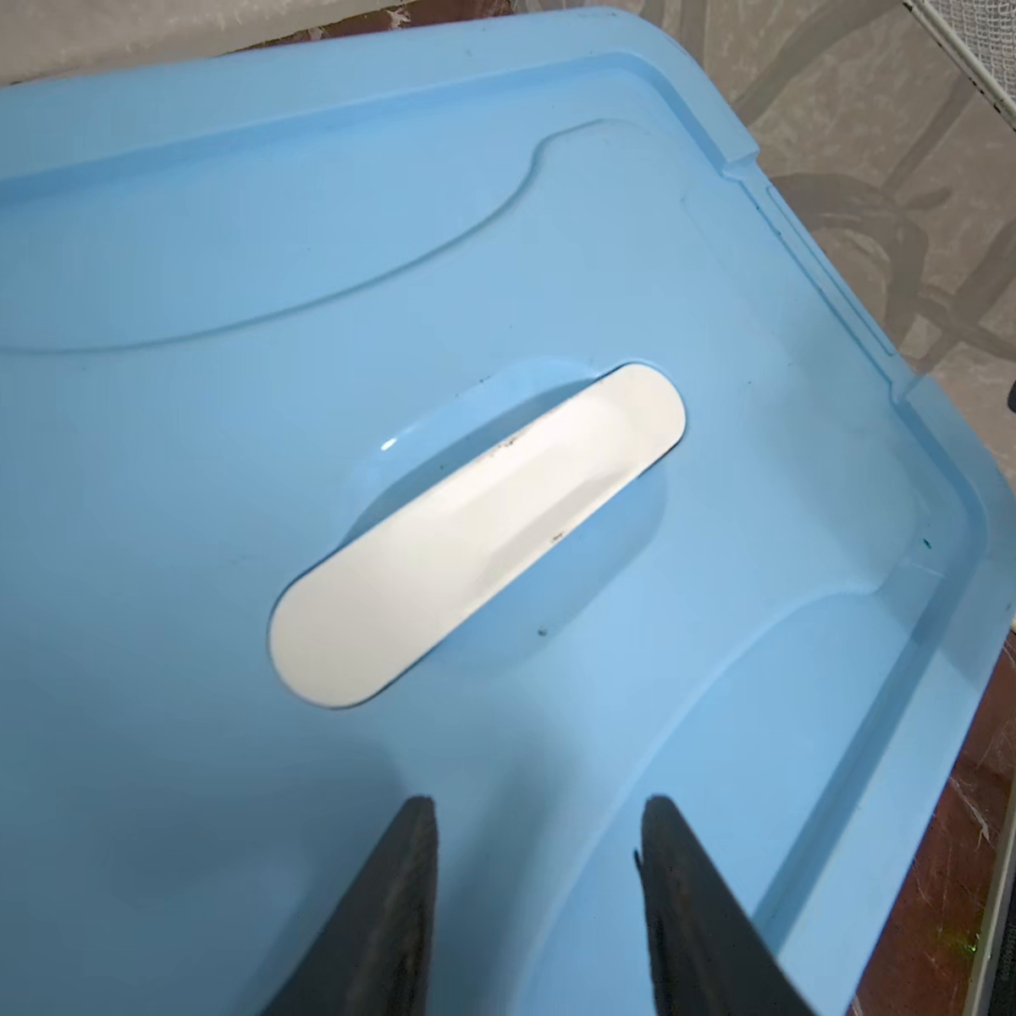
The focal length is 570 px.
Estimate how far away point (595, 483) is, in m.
0.135
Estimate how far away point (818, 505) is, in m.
0.166
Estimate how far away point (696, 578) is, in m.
0.141
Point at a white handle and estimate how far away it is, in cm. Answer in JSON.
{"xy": [478, 536], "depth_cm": 11.8}
